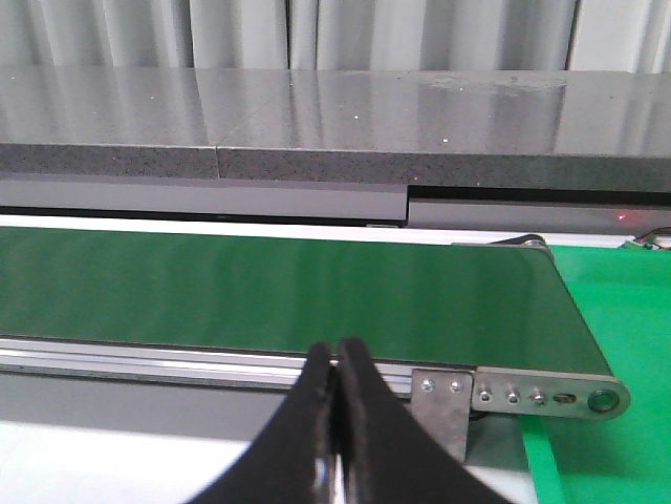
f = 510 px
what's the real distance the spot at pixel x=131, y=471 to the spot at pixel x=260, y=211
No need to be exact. Best guess: 0.36 m.
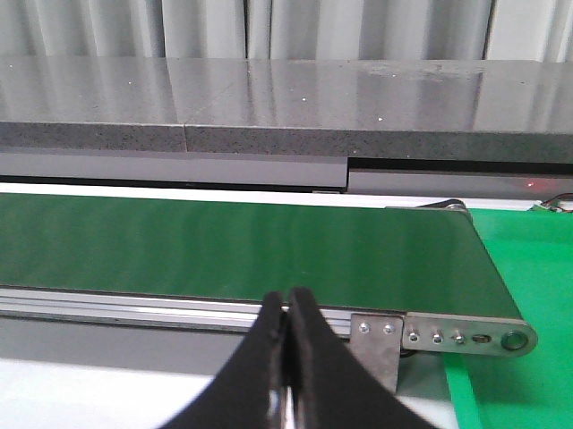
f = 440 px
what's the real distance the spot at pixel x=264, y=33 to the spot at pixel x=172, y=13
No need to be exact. Best guess: 0.24 m.
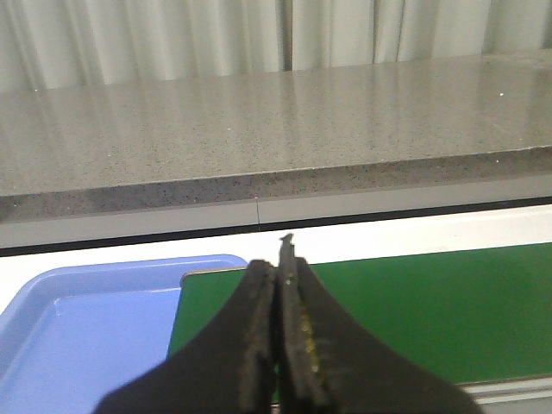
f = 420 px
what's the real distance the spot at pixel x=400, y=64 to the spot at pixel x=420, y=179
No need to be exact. Best guess: 0.61 m.
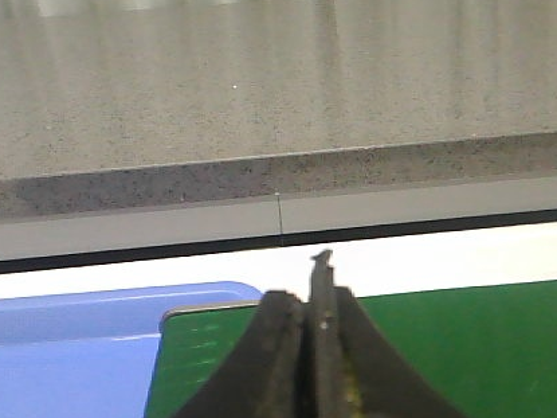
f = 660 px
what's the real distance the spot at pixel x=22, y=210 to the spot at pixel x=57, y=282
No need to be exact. Best guess: 0.07 m.
